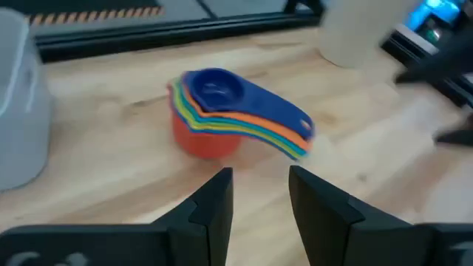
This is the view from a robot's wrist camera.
The lateral correction needed for the dark blue measuring cup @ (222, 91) is to the left.
Along the tool axis, the dark blue measuring cup sits beyond the tool tip by 145 mm.
